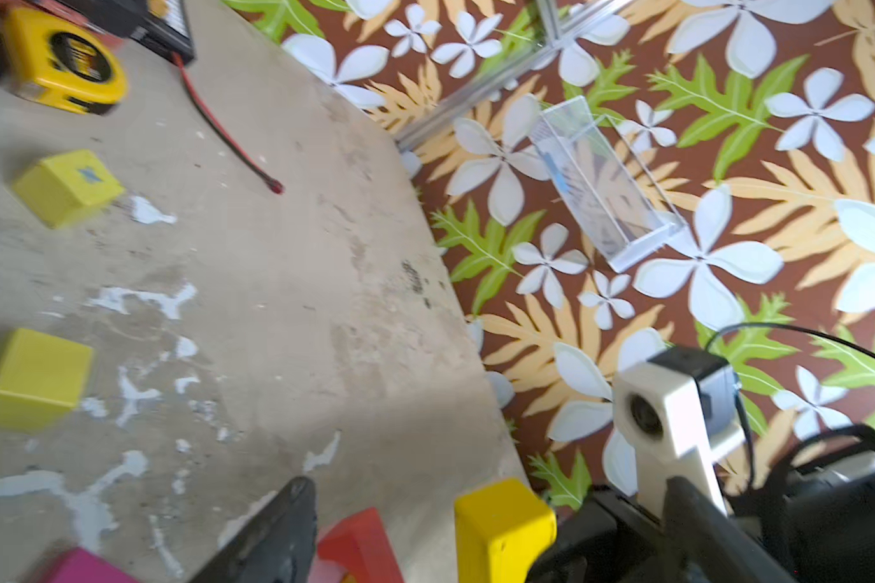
**Question:** Turn the image upside down: which of the tape measure or the red block located at (354, 545) would now appear higher?
**Answer:** the red block

**Question:** Counting items across the picture from one side, which side, right or left, should you count from for the tape measure to be counted after the red block located at (354, 545)?
**Answer:** right

**Question:** Suppose the yellow block located at (27, 383) and the tape measure were aligned directly in front of the lens, one behind the other. Which would hide the other, the tape measure or the yellow block located at (27, 383)?
**Answer:** the yellow block

**Question:** To crop this photo so the tape measure stays in but the red block located at (354, 545) is cut off, which side should I trim from, left or right?
**Answer:** right

**Question:** If a depth map placed the yellow block located at (27, 383) at the distance where the tape measure really is, would the mapped distance for the yellow block located at (27, 383) be too low or too high?
**Answer:** too high

**Question:** If the yellow block located at (27, 383) were slid sideways to the nearer side edge of the photo, which edge would it reach, left or right?
**Answer:** left

